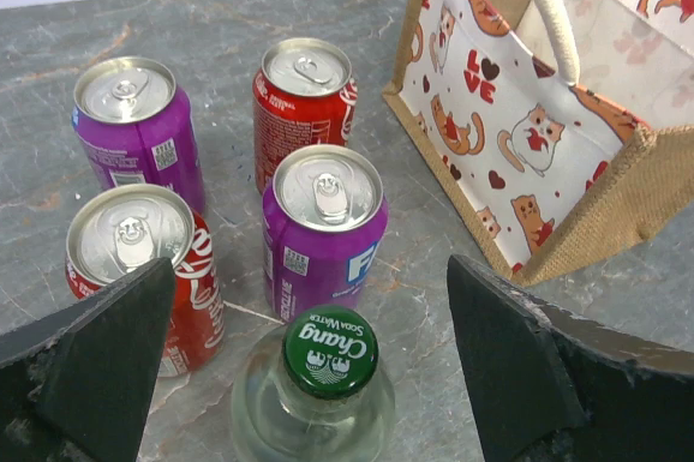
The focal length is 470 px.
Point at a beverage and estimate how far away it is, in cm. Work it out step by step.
Pixel: (305, 93)
Edges: (253, 115), (352, 115)
Span in the image = 352 - 253 = 99 px
Actual span ≈ 6.1 cm
Depth = focal length · actual span / span in the image = 470 · 6.1 / 99 = 29.0 cm
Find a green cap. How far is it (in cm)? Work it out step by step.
Pixel: (329, 342)
Edges: (283, 352), (377, 352)
Span in the image = 377 - 283 = 94 px
Actual span ≈ 2.6 cm
Depth = focal length · actual span / span in the image = 470 · 2.6 / 94 = 13.0 cm
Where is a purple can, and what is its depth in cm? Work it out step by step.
Pixel: (132, 118)
Edges: (84, 148), (193, 130)
Span in the image = √((193 - 84)² + (148 - 130)²) = 110 px
Actual span ≈ 5.9 cm
Depth = focal length · actual span / span in the image = 470 · 5.9 / 110 = 25.2 cm
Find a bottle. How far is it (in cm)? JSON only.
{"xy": [313, 396], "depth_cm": 12.4}
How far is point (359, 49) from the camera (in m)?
0.482
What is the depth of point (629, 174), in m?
0.241
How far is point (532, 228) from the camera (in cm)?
30.5
